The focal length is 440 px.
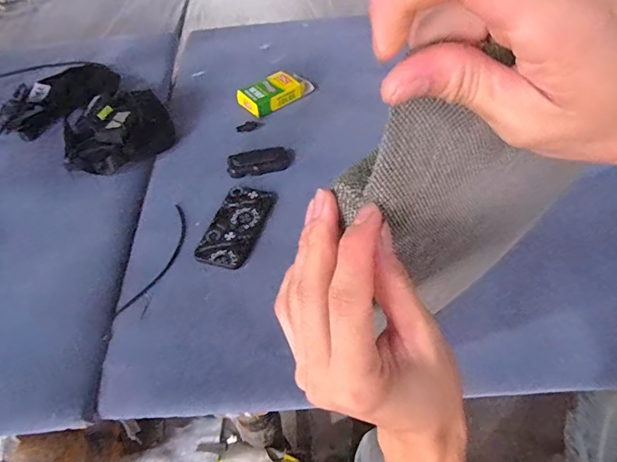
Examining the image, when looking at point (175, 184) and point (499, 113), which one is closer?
point (499, 113)

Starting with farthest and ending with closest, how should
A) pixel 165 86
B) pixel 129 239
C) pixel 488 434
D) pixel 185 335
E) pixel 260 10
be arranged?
pixel 260 10 > pixel 488 434 > pixel 165 86 > pixel 129 239 > pixel 185 335

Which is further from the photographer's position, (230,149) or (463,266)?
(230,149)

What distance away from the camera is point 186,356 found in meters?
0.609

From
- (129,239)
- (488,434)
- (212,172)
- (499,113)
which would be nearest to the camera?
(499,113)

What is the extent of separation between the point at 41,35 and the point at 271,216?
1.298 m

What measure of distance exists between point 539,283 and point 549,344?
0.085m

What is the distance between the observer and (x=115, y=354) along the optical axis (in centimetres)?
59.9

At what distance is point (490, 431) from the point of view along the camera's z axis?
1157 millimetres

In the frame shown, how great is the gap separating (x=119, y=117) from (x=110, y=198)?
0.153m

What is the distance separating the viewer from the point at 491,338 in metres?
0.609

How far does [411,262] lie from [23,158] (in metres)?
0.746

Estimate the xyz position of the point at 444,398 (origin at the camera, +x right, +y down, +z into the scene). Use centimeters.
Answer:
(7.5, 9.2, 24.0)

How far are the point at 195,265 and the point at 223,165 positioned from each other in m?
0.219

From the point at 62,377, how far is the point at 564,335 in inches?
26.38

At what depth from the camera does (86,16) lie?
1547 mm

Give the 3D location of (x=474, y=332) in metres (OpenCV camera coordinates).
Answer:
(0.233, 0.142, 0.613)

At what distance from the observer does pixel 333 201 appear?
231mm

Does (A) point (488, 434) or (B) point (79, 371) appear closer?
(B) point (79, 371)

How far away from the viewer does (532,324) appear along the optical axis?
2.010 feet

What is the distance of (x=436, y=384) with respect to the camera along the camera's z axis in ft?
0.760

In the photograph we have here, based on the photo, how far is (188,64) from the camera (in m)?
1.032

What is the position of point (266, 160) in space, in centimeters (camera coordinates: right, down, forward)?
(-7.6, -12.9, 80.0)
